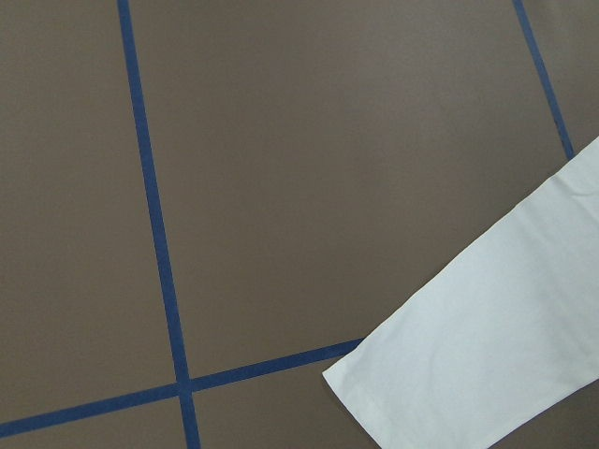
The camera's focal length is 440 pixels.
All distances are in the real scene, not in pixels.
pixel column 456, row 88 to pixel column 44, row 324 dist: 42 cm.
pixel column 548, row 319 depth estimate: 39 cm.
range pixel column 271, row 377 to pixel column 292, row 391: 2 cm.
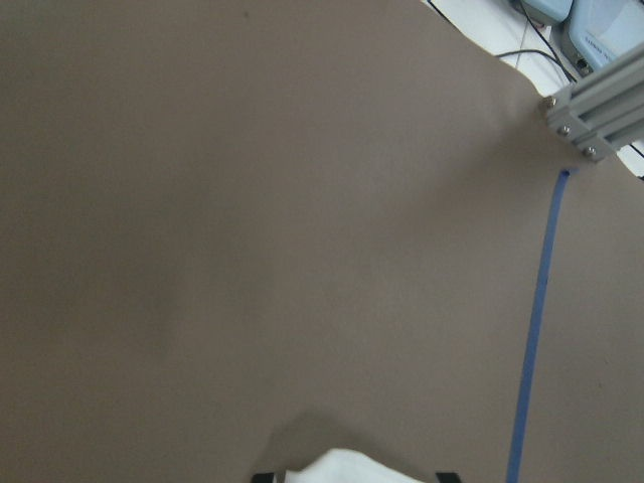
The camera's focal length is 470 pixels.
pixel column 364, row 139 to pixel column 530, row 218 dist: 15 cm.
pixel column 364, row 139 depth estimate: 32 cm.
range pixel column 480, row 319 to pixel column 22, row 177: 28 cm.
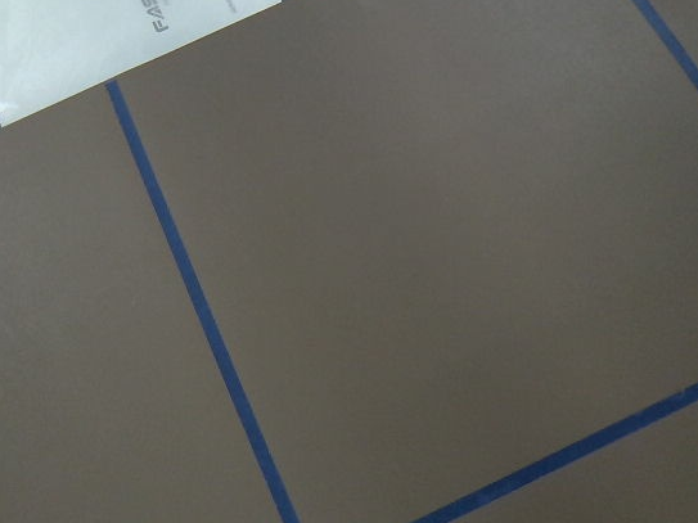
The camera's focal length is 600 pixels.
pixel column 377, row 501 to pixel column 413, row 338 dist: 11 cm.
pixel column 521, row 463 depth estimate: 39 cm.
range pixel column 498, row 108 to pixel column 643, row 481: 27 cm.
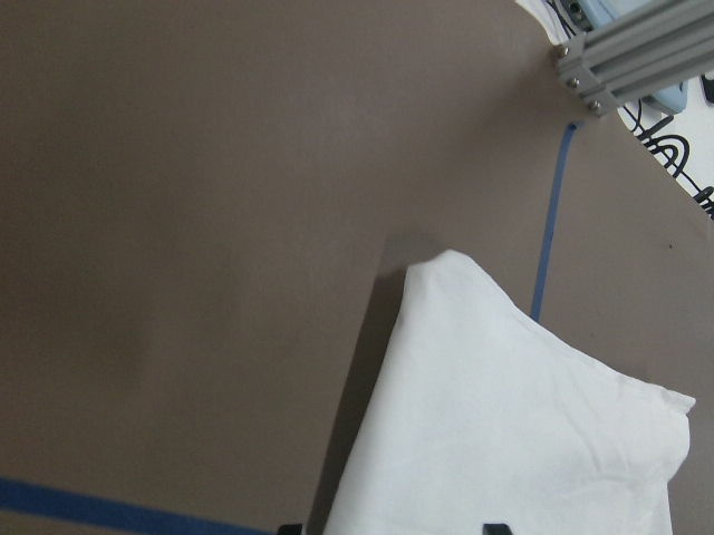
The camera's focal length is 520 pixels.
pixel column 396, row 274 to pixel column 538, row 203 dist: 15 cm.
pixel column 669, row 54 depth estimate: 37 cm.
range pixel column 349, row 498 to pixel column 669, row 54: 37 cm.
